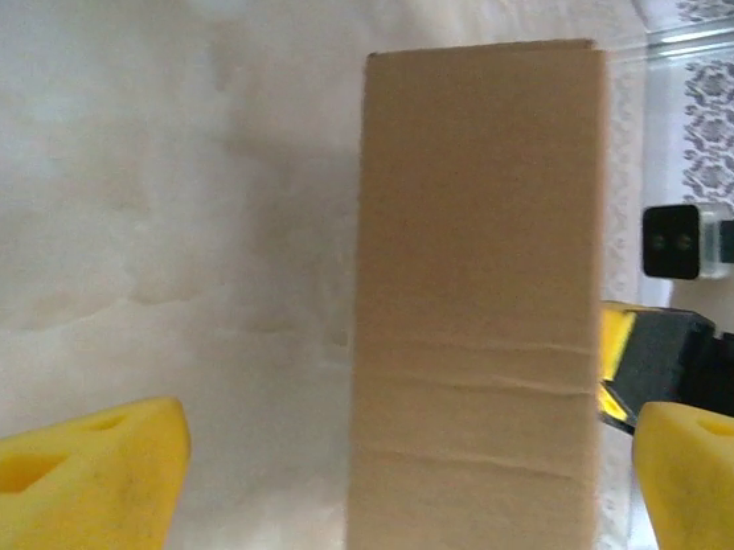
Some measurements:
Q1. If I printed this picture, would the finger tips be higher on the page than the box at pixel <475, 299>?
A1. no

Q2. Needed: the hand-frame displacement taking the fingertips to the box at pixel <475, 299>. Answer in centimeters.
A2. right 1.3 / up 1.5 / forward 1.9

